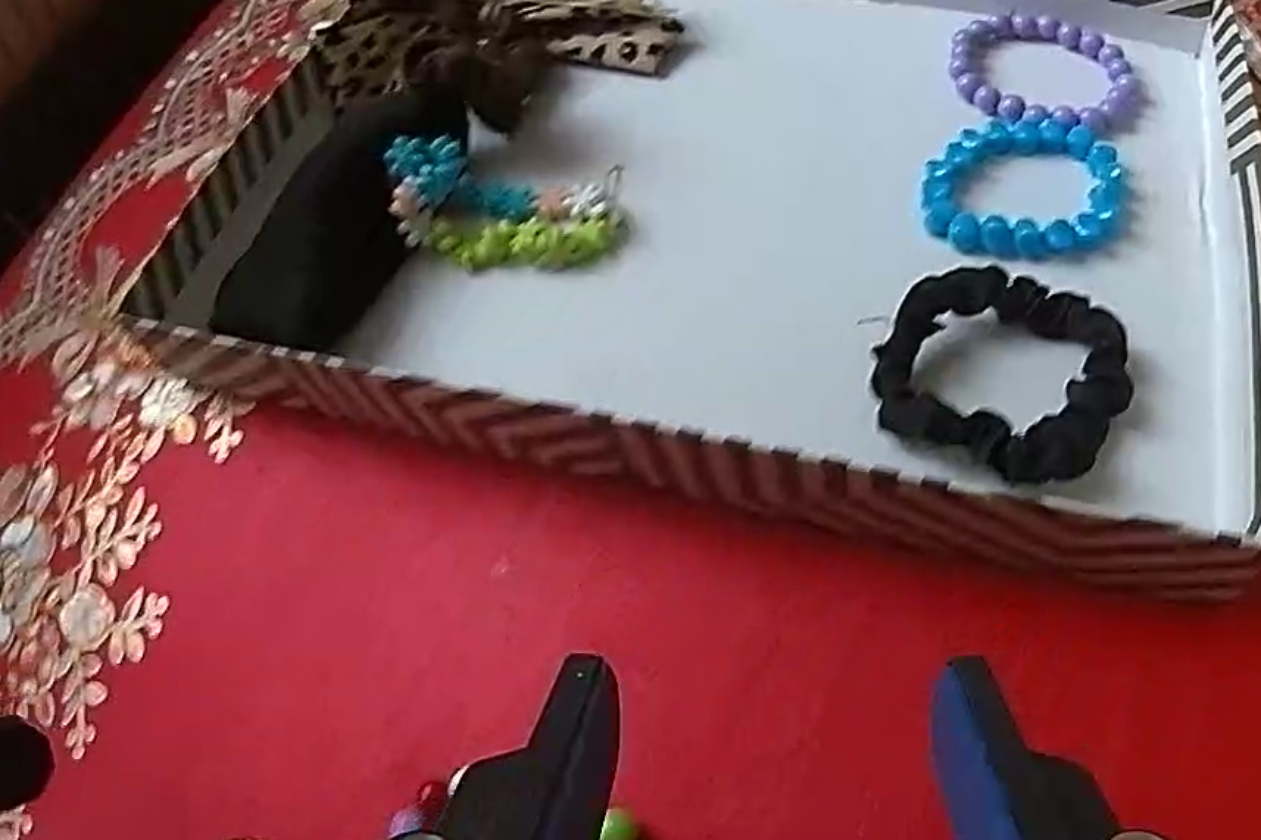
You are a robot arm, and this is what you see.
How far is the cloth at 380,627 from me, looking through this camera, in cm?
~21.2 centimetres
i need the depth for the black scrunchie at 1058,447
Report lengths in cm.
~19.9 centimetres
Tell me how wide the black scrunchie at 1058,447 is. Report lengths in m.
~0.058 metres
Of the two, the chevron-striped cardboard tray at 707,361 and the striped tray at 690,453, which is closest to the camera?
the striped tray
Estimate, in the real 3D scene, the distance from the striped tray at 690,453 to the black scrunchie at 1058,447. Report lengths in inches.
~3.3 inches
